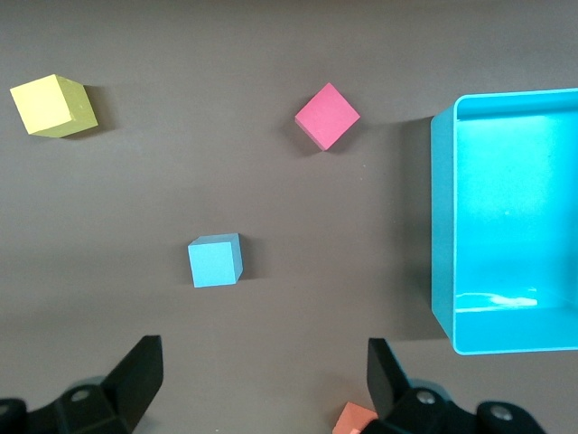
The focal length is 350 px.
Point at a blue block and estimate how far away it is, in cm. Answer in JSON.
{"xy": [215, 258], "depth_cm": 46.9}
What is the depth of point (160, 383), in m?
0.150
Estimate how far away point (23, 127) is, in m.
0.509
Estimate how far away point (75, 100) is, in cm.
46.6
